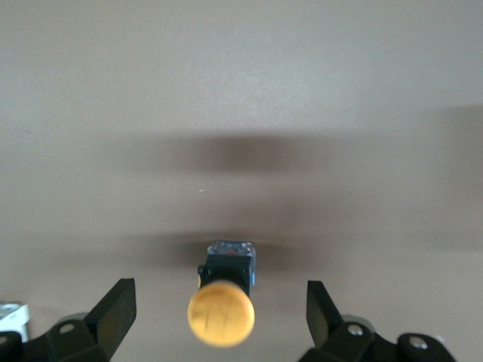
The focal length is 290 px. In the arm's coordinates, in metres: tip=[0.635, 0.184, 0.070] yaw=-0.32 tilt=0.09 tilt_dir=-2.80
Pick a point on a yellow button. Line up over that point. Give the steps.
Yellow button: at (223, 302)
Going straight down, the gripper lands at: (224, 287)
Offset right in the picture ≈ 0.000 m
Offset up in the picture ≈ -0.006 m
Picture right, in the arm's axes = (cos(yaw), sin(yaw)) = (cos(-0.32), sin(-0.32)) = (0.949, -0.315)
Picture up, in the arm's axes = (-sin(yaw), cos(yaw)) = (0.315, 0.949)
Move = offset right · picture right + offset up · picture up = 0.000 · (0.949, -0.315) + (-0.006) · (0.315, 0.949) = (-0.002, -0.006) m
Goal = tip + move = (0.635, 0.184) + (-0.002, -0.006) = (0.633, 0.178) m
Distance to move = √((-0.002)² + (-0.006)²) = 0.006 m
Lined up before the move (within 0.02 m)? 0.006 < 0.02, so yes
